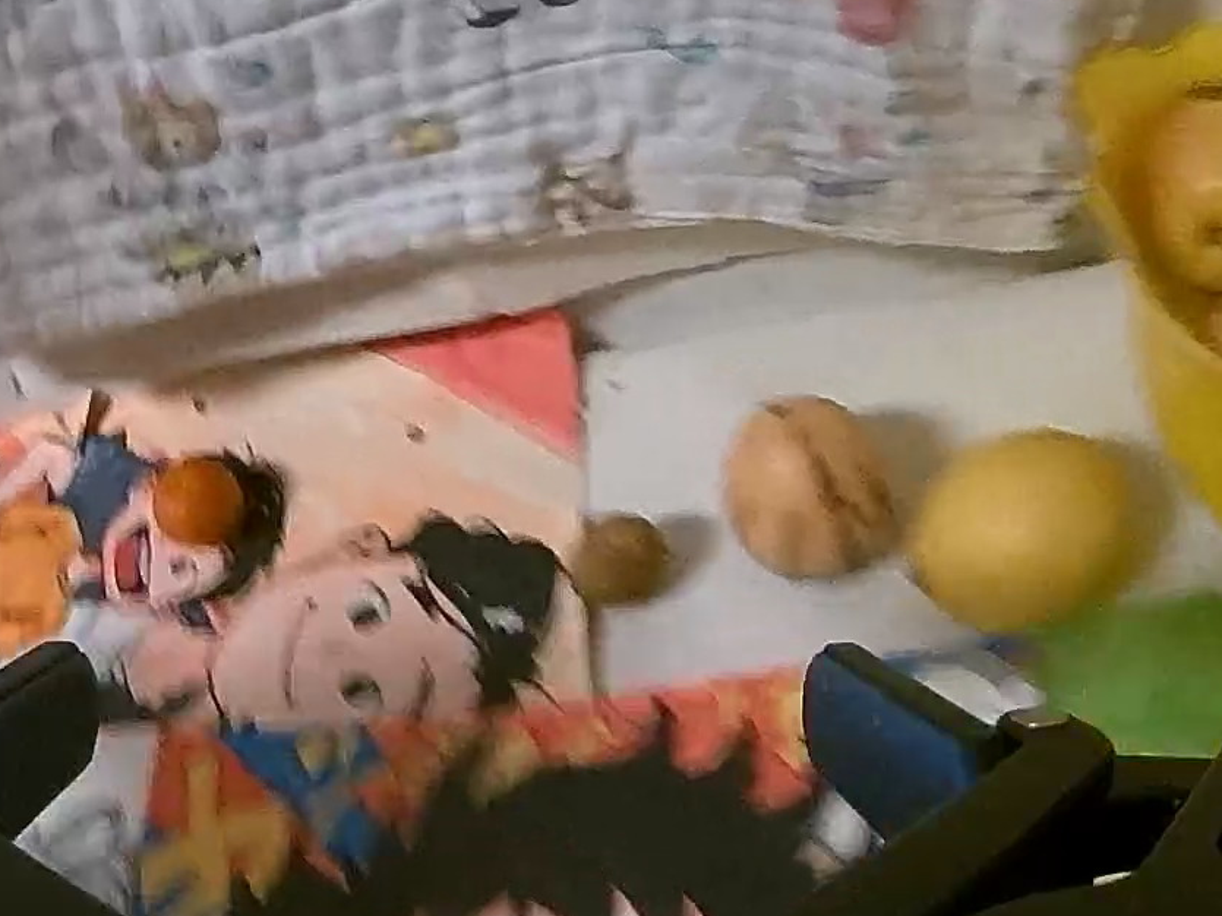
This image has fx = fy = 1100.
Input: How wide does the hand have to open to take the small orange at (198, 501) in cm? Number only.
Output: 3.4
